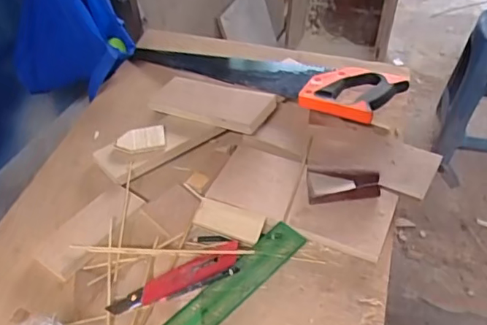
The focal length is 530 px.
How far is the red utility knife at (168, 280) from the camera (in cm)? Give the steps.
Opposite edges: (107, 311), (239, 244)
Actual size across the view: about 18.2 cm
Size in the image = sqrt((239 - 107)^2 + (311 - 244)^2) = 148 px
Distance from the camera = focal length * actual size / size in the image = 530 * 18.2 / 148 = 65.2 cm
